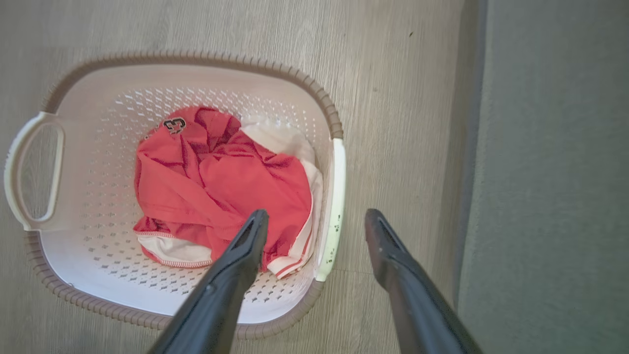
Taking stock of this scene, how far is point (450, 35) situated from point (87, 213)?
55.7cm

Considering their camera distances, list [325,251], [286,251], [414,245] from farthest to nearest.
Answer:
[414,245], [286,251], [325,251]

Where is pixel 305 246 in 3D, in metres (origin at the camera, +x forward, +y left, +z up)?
(0.280, 0.010, -0.082)

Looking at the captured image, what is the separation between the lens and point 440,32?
14.90 inches

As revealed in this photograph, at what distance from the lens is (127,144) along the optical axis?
0.301 m

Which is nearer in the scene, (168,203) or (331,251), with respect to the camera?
(331,251)

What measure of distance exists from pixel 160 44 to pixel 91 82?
24.4 cm

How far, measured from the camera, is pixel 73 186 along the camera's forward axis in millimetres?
262

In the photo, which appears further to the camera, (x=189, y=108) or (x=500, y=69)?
(x=189, y=108)

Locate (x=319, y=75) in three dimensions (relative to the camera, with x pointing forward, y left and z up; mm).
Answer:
(388, -9, 160)

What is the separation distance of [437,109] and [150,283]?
0.438 metres

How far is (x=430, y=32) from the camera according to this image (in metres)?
0.380

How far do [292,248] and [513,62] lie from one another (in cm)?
27.5

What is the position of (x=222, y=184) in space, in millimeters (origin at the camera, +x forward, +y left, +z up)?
(292, 109, -10)

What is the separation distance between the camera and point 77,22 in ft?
1.513

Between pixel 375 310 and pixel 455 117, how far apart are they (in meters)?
0.301

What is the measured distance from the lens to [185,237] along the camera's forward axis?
0.300 metres

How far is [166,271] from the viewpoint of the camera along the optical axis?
29.0 cm

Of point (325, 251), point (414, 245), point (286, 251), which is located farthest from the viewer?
point (414, 245)

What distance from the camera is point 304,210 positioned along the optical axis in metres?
0.285

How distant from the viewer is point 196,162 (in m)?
0.303

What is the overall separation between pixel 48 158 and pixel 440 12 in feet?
2.321
